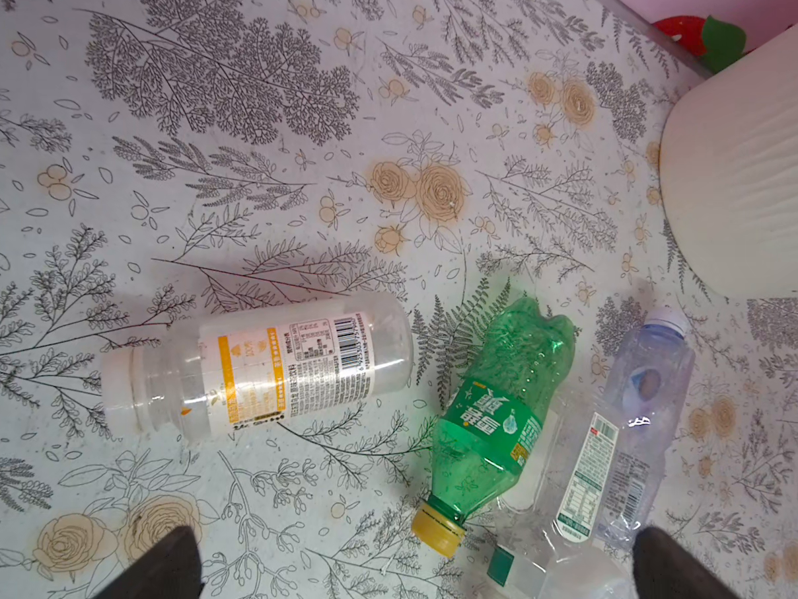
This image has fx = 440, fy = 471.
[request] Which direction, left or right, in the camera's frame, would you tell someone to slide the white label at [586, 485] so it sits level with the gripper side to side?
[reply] left
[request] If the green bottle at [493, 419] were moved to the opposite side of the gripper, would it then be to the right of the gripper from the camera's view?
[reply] no
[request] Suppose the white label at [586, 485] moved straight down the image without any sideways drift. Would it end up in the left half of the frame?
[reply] no
